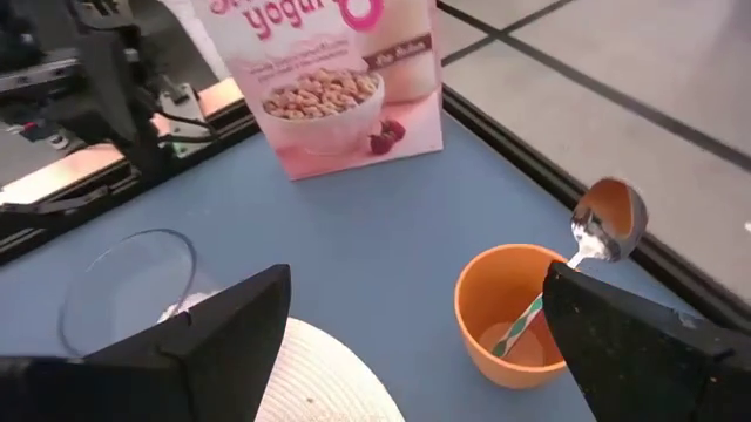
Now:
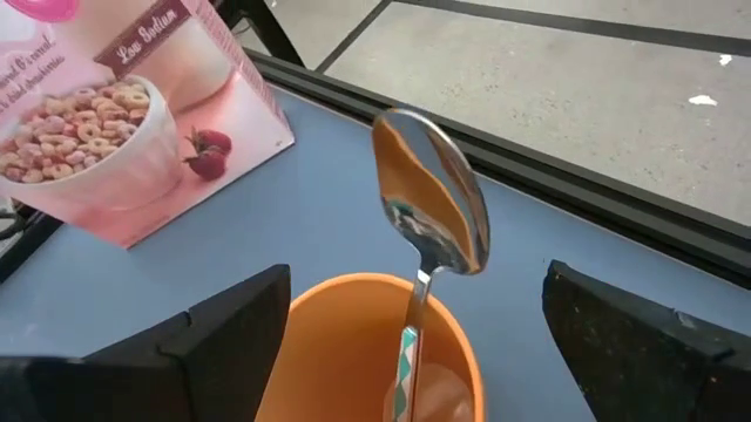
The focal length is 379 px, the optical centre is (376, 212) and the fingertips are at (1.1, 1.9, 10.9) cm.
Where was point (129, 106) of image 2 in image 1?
[362, 89]
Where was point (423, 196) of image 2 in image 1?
[617, 220]
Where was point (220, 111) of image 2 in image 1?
[410, 112]
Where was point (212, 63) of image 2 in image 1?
[425, 81]
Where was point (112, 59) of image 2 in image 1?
[372, 60]
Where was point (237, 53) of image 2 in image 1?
[440, 80]
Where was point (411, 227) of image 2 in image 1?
[590, 228]
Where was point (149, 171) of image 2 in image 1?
[344, 135]
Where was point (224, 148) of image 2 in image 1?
[398, 136]
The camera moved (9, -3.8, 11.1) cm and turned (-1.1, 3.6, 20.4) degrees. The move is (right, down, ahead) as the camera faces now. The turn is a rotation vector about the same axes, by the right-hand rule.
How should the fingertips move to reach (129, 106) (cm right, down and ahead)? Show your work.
Match in image 1: (362, 89)
Lens distortion: small
With the camera's turn undone = (362, 89) rotated by (1.1, -3.6, -20.4) degrees = (294, 97)
Parallax in x = 294 - 129 = 165 px
Pixels from centre = 294 - 376 = -82 px
Depth = (focal length * move right - pixels from centre * move ahead) / parallax = (379 * 9 - (-82) * 11.1) / 165 = (3411 - (-910.2)) / 165 = 4321.2 / 165 = 26.2 cm
Right of the camera ~ -17.3 cm
Down from the camera ~ -7.4 cm
From the fingertips = (right, down, depth) - fingertips = (-17.3, -7.4, 26.2) - (1.1, 1.9, 10.9) = (-18.4, -9.3, 15.3) cm
Between the fingers? no
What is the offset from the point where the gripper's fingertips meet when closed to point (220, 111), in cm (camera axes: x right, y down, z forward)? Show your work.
Match in image 1: (410, 112)
Lens distortion: small
With the camera's turn undone = (410, 112) rotated by (1.1, -3.6, -20.4) degrees = (348, 103)
Parallax in x = 348 - 220 = 128 px
Pixels from centre = 348 - 376 = -28 px
Depth = (focal length * move right - pixels from centre * move ahead) / parallax = (379 * 9 - (-28) * 11.1) / 128 = (3411 - (-310.8)) / 128 = 3721.8 / 128 = 29.1 cm
Right of the camera = (x - centre x) * depth / focal length = (220 - 376) * 29.1 / 379 = -12.0 cm
Down from the camera = (y - centre y) * depth / focal length = (111 - 212) * 29.1 / 379 = -7.8 cm
From the fingertips = (right, down, depth) - fingertips = (-12.0, -7.8, 29.1) - (1.1, 1.9, 10.9) = (-13.1, -9.7, 18.2) cm
Between the fingers? no
